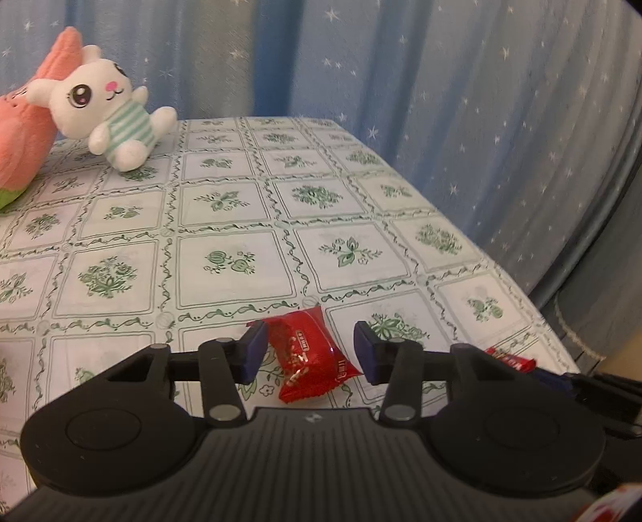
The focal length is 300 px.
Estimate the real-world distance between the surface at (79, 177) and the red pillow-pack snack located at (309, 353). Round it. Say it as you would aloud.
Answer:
Thirty-six centimetres
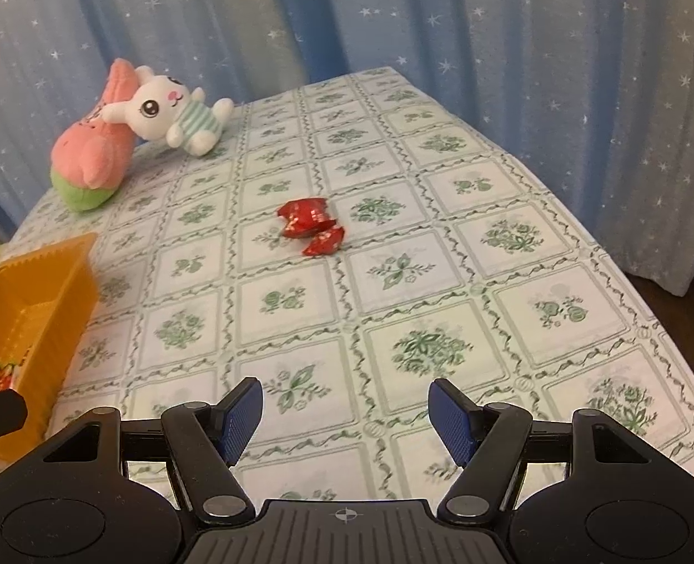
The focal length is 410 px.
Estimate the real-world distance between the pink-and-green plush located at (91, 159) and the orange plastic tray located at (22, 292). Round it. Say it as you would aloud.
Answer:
Twenty-one centimetres
